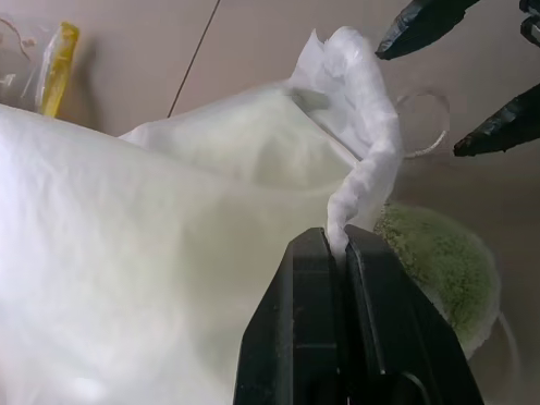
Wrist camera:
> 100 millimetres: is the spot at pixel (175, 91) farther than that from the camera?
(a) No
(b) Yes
(b) Yes
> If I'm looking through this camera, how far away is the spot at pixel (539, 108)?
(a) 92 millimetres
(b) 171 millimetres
(b) 171 millimetres
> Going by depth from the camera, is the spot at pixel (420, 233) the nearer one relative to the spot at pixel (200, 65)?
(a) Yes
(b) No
(a) Yes
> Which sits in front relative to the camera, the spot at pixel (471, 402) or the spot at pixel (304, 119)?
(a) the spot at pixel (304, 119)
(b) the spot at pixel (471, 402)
(b) the spot at pixel (471, 402)
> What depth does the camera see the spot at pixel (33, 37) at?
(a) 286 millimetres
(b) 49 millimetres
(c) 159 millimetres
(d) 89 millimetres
(a) 286 millimetres
